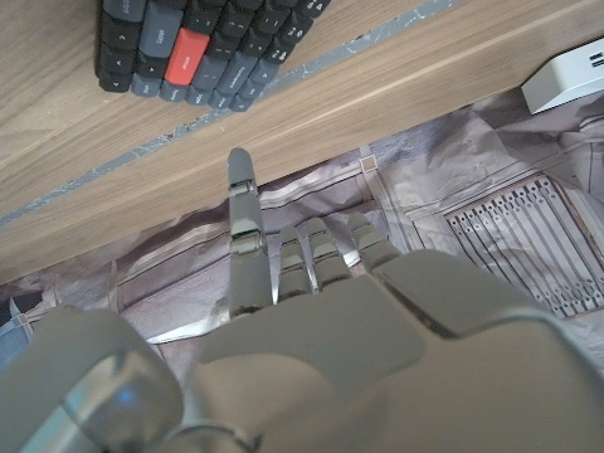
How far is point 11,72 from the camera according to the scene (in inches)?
6.28

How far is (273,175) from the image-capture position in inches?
20.52

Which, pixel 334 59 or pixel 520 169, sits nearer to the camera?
pixel 334 59

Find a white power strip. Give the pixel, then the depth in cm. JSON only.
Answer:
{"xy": [603, 63], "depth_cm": 39.6}

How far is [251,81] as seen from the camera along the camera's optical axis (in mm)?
210

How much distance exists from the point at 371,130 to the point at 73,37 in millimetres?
387

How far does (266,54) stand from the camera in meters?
0.191

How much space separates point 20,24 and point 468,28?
343 mm

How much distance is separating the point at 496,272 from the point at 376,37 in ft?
1.173

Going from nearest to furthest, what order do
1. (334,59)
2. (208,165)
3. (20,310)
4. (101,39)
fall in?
(101,39) < (334,59) < (208,165) < (20,310)

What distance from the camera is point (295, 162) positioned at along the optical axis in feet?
1.609

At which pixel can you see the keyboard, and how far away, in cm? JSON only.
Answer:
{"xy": [210, 45], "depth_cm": 17.0}

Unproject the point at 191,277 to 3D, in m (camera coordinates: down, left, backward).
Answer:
(0.092, 0.217, -0.530)

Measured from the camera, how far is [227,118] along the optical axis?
28.8 centimetres

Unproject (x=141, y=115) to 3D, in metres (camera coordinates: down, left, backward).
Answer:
(-0.091, 0.143, -0.237)

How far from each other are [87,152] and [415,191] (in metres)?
0.477

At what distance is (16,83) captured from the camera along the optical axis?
167 millimetres

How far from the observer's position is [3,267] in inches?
21.11

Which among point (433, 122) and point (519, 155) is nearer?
point (519, 155)
